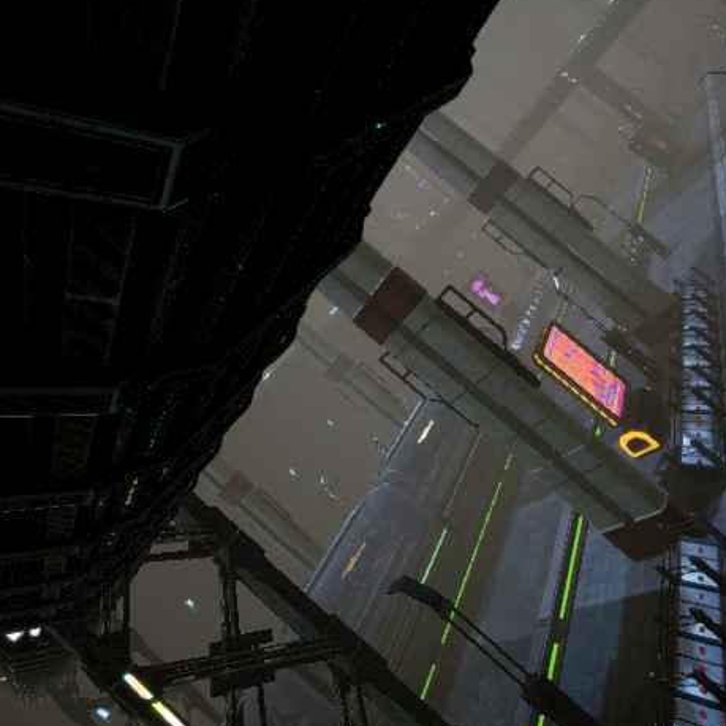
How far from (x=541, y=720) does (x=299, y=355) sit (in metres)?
36.3

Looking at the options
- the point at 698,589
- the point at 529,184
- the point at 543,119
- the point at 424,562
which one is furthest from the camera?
the point at 543,119

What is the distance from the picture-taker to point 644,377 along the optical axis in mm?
21220

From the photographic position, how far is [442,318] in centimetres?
1316

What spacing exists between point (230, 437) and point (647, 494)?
3234 centimetres

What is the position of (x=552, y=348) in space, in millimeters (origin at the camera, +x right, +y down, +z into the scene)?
(13499, -1214, 36906)

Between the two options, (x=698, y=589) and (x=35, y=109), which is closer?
(x=35, y=109)

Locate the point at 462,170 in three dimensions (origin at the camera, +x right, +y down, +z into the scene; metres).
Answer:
(4.22, -8.30, 21.10)

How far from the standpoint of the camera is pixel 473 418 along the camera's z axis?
570 inches

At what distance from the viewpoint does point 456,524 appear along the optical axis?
23768mm

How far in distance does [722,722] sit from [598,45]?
166 feet

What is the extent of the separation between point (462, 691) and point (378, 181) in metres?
20.7

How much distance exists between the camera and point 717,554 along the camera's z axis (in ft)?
40.5

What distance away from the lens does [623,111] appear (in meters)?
42.9

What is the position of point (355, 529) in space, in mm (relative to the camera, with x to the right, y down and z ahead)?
(-706, 12669, 40715)

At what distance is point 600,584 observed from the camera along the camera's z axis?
15.4 metres

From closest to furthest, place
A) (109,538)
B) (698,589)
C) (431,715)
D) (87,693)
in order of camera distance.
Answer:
(109,538), (431,715), (698,589), (87,693)

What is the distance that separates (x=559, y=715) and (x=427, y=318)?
864 centimetres

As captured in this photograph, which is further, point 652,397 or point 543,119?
point 543,119

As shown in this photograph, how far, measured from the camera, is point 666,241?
29779mm

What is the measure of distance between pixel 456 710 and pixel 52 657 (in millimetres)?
13570

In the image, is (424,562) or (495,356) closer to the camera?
(495,356)

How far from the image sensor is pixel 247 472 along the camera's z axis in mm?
39119
